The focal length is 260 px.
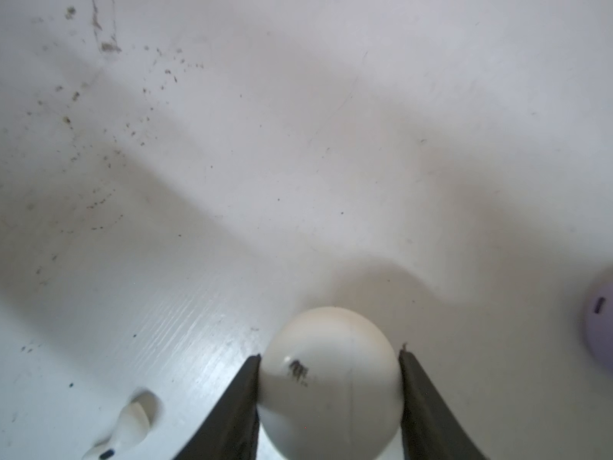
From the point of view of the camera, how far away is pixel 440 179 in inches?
5.43

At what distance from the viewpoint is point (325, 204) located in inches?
5.47

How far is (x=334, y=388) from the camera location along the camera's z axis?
79 millimetres

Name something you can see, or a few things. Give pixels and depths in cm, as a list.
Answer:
- white case (330, 390): 7.9 cm

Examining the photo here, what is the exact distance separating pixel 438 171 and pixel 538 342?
99mm

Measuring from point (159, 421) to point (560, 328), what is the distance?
8.18 inches

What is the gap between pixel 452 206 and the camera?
0.136 m

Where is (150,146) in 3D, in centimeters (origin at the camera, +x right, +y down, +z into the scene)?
(-8.4, -4.3, 14.8)

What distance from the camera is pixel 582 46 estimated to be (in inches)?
5.63

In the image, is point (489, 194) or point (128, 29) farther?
point (128, 29)

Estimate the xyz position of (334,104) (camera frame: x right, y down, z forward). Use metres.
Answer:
(0.017, -0.068, 0.145)

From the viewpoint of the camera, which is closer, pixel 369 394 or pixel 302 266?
pixel 369 394

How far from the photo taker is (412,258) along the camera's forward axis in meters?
0.134

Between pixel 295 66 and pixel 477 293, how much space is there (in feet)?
0.512

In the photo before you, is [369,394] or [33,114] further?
[33,114]

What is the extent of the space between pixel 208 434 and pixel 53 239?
0.139m

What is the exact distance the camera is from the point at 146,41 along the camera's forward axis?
15.5 centimetres

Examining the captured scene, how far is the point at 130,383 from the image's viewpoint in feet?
0.443
